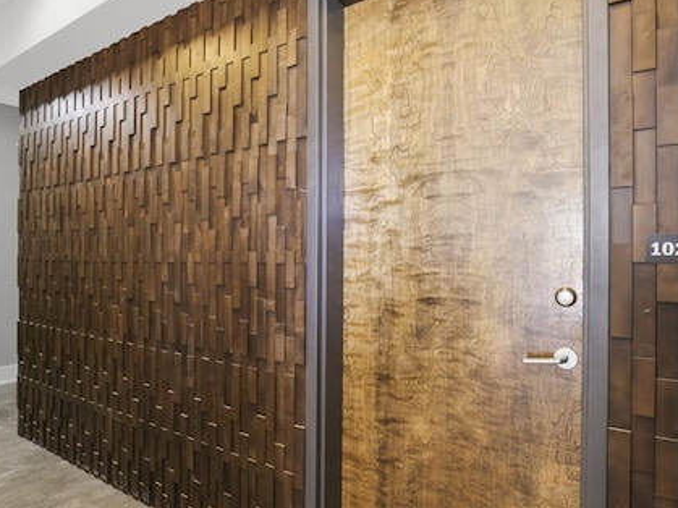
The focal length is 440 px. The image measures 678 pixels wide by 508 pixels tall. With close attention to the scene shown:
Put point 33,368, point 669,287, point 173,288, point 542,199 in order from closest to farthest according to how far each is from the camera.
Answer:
point 669,287 < point 542,199 < point 173,288 < point 33,368

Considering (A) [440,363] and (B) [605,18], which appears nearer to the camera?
(B) [605,18]

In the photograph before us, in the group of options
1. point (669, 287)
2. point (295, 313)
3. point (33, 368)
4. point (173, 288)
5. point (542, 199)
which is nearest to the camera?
point (669, 287)

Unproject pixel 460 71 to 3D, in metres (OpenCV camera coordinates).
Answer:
(0.44, -0.67, 1.69)

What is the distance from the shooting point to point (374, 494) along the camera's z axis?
6.09 feet

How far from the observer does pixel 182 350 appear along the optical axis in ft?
7.34

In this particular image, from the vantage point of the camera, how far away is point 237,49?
2.03 meters

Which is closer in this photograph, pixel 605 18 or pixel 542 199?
pixel 605 18

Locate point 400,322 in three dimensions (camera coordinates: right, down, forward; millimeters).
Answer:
(238, 276, 1808)

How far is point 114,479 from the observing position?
2.56 meters

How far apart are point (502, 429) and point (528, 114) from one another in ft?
3.61

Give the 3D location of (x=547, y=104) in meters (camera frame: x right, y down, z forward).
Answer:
(0.69, -0.50, 1.55)

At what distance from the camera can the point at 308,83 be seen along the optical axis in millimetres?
1826

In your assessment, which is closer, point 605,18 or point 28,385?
point 605,18

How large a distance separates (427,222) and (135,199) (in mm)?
1688

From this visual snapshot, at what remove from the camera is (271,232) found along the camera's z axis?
193 cm

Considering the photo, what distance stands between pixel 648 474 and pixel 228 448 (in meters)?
1.60

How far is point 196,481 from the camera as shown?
2172 mm

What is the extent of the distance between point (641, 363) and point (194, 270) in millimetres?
1807

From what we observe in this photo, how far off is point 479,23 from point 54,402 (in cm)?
338

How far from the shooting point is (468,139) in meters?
1.68

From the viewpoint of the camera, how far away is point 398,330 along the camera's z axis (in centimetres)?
181

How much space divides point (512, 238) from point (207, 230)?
1360 mm
